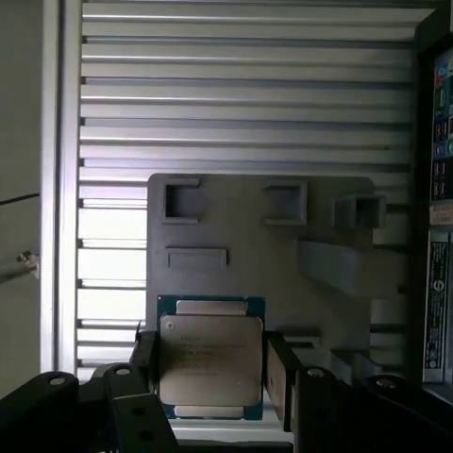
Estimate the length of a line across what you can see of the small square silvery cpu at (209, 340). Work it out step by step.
Actual size ≈ 5.0 cm
Endpoints: (208, 417), (211, 297)
Size in the image = √((211 - 208)² + (417 - 297)²) = 120 px
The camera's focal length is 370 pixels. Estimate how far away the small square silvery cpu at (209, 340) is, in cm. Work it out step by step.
Depth = focal length × actual size / size in the image = 370 × 5.0 / 120 = 15.4 cm
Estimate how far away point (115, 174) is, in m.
0.364
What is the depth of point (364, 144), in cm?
36.2
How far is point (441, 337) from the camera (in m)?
0.344
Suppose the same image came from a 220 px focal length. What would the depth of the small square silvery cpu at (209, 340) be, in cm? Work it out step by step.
Depth = focal length × actual size / size in the image = 220 × 5.0 / 120 = 9.2 cm
